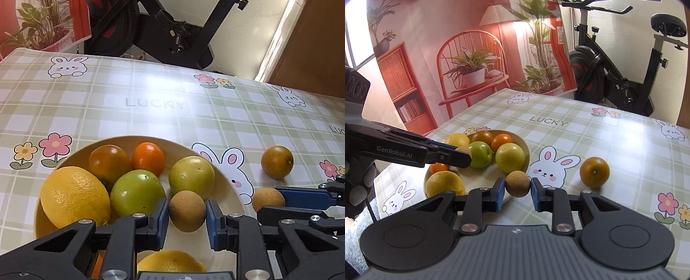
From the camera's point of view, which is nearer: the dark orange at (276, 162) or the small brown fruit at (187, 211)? the small brown fruit
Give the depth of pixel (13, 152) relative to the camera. ~23.9 cm
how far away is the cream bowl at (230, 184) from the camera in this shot ~24.1 cm
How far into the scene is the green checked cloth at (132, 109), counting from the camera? ~33.8 cm
